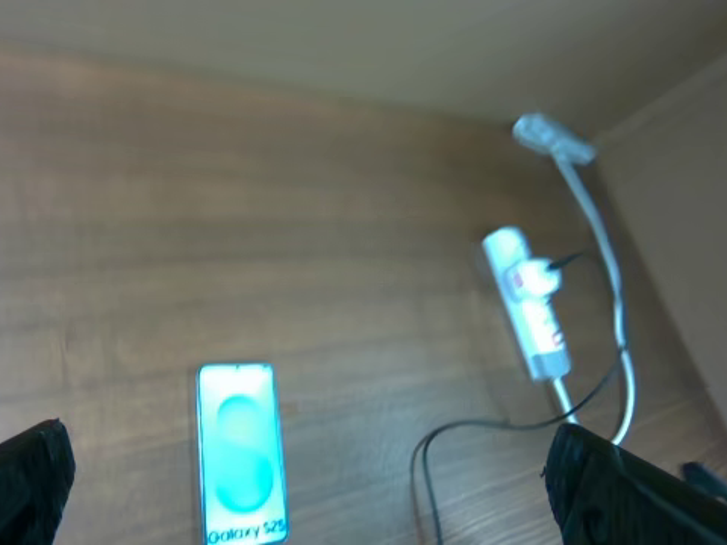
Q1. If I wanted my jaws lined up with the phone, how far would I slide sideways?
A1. left: 6.3 centimetres

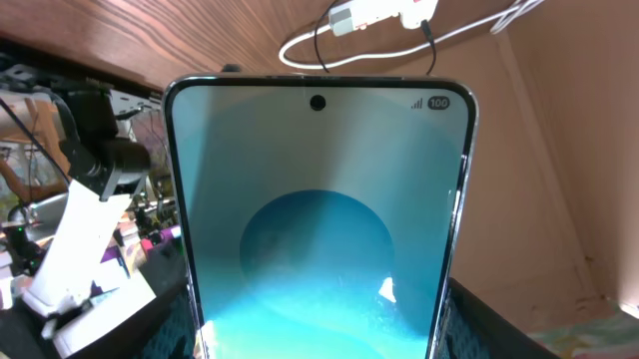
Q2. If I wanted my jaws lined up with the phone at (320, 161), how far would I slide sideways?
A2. right: 0.1 centimetres

